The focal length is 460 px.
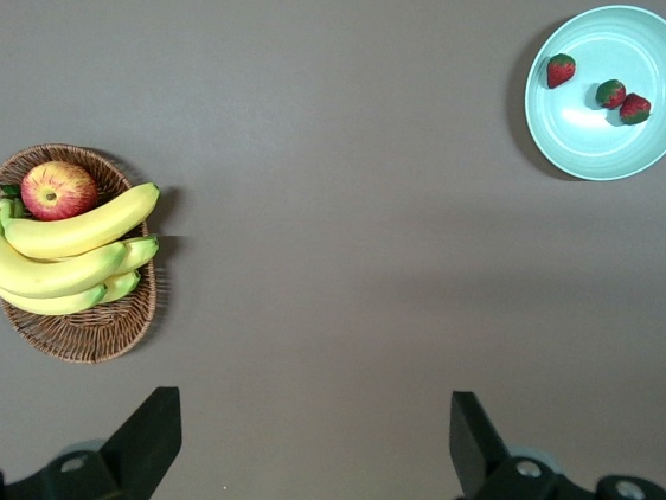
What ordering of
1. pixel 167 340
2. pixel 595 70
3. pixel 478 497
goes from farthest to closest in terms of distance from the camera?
pixel 167 340 → pixel 595 70 → pixel 478 497

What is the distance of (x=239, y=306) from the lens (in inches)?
24.17

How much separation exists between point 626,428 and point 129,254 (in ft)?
2.280

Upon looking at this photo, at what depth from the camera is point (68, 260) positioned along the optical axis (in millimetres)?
520

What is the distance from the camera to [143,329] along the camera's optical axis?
23.25 inches

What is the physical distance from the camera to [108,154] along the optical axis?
0.582 meters

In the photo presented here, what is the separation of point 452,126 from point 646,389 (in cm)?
44.9

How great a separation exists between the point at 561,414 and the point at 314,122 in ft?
1.693

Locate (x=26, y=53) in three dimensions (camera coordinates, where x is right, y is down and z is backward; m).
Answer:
(-0.373, -0.239, -0.562)

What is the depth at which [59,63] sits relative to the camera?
1.845 ft

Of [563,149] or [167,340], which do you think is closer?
[563,149]

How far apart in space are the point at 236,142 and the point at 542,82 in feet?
1.240

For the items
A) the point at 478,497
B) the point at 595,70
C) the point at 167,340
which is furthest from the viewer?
the point at 167,340

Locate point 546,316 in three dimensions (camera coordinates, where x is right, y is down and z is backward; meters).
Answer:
(0.284, 0.089, -0.602)

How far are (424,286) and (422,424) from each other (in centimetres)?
20.0

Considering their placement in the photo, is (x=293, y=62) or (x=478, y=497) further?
(x=293, y=62)

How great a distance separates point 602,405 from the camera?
2.044 feet

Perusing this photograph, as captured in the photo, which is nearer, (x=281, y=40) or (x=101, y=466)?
(x=101, y=466)

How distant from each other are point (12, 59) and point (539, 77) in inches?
25.16

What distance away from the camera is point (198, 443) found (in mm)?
656

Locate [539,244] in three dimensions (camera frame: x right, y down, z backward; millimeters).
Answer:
(267, -7, -584)

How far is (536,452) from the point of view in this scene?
0.639m

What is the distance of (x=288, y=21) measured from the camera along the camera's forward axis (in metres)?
0.544
